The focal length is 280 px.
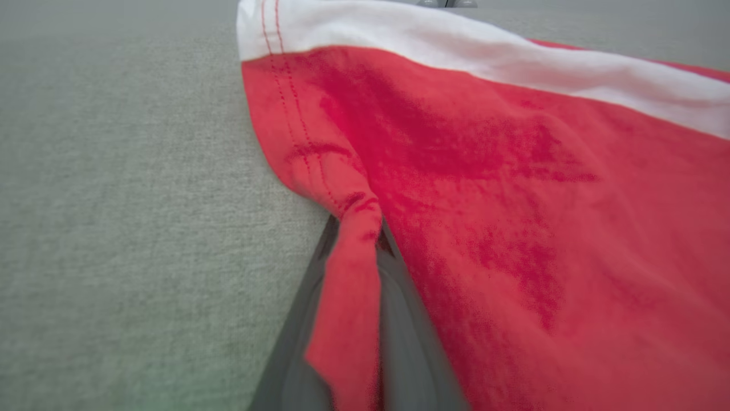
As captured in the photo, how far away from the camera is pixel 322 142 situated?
0.104m

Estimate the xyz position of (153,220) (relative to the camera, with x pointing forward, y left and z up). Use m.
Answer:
(0.095, 0.074, -0.009)

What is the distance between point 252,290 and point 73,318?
0.175ft

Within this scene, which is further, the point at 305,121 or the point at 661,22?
the point at 661,22

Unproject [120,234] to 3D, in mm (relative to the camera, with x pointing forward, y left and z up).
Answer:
(92, 83, -14)

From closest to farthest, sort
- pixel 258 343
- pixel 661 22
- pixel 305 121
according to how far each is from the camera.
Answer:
pixel 258 343 < pixel 305 121 < pixel 661 22

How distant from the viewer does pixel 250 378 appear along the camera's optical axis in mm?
72

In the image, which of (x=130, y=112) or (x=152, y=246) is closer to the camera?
(x=152, y=246)

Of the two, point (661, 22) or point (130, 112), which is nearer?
point (130, 112)

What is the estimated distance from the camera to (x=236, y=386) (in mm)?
71

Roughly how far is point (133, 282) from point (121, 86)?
10.8 cm

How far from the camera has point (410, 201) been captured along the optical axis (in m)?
0.100

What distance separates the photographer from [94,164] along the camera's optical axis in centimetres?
10.7

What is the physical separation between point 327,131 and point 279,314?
0.064 metres

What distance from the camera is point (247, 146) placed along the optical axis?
4.49 inches

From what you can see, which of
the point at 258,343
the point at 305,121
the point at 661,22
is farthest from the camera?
the point at 661,22

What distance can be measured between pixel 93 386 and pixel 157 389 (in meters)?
0.018

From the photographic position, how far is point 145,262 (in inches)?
3.43

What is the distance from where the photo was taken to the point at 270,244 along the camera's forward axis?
0.092 metres

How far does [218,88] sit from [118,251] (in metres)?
0.084

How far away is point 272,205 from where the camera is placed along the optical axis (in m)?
0.100

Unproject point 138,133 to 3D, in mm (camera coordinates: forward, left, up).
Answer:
(117, 97, 26)

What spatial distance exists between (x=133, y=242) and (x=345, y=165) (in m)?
0.076
